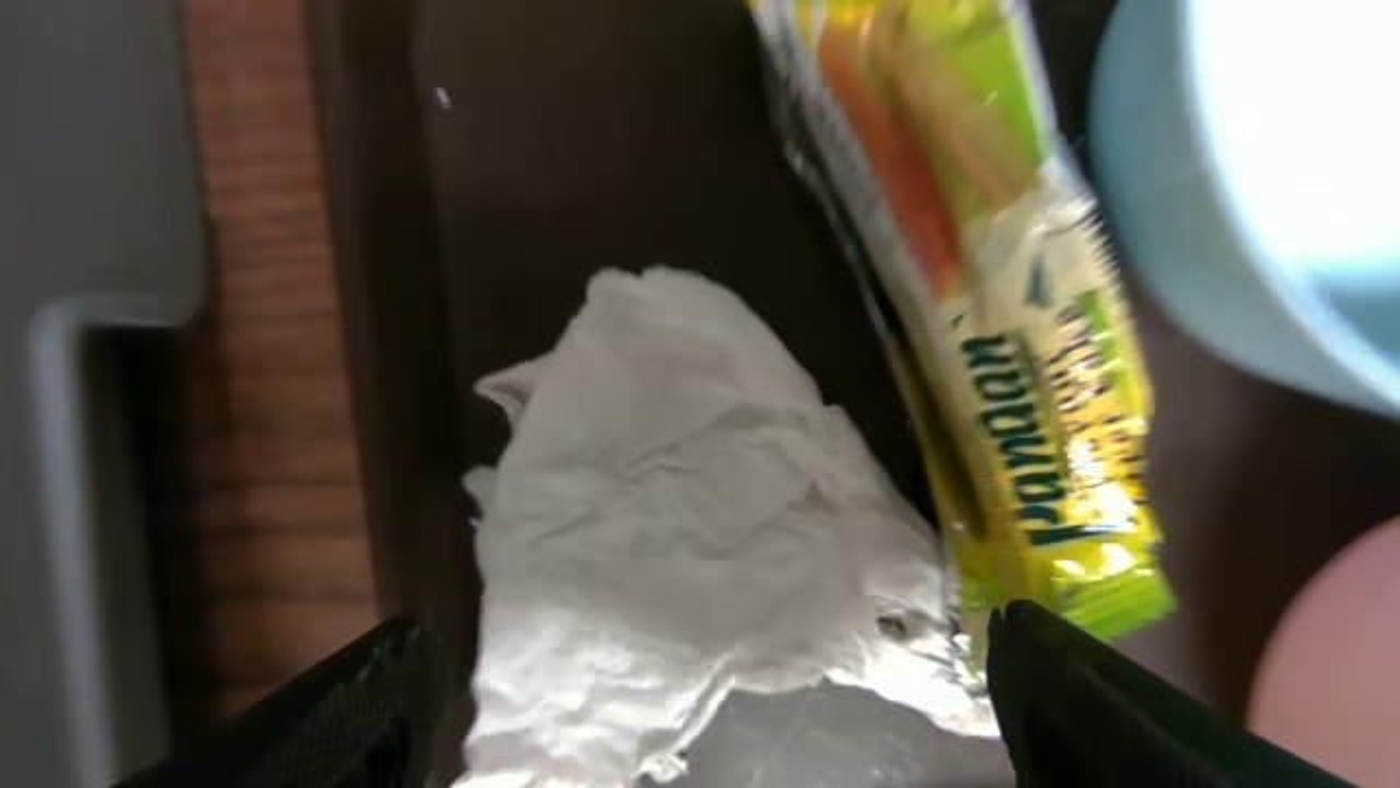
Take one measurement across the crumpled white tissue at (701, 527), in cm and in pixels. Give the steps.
Actual size ≈ 7.6 cm
Endpoints: (477, 527), (928, 527)
Size in the image = 928 - 477 = 451 px
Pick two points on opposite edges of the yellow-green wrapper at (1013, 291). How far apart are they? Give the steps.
Actual size ≈ 4.0 cm
Endpoints: (883, 337), (1110, 257)
Size in the image = sqrt((1110 - 883)^2 + (337 - 257)^2) = 241 px
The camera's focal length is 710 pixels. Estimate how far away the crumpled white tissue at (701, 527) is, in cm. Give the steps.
Distance = focal length * actual size / size in the image = 710 * 7.6 / 451 = 12.0 cm
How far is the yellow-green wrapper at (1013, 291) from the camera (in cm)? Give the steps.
Distance = focal length * actual size / size in the image = 710 * 4.0 / 241 = 11.8 cm
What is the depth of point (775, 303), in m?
0.134
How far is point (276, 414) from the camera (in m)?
0.137
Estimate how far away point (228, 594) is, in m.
0.137
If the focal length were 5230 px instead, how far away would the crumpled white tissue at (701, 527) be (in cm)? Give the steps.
Distance = focal length * actual size / size in the image = 5230 * 7.6 / 451 = 88.1 cm
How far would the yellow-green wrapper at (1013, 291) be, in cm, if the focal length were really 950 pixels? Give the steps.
Distance = focal length * actual size / size in the image = 950 * 4.0 / 241 = 15.8 cm
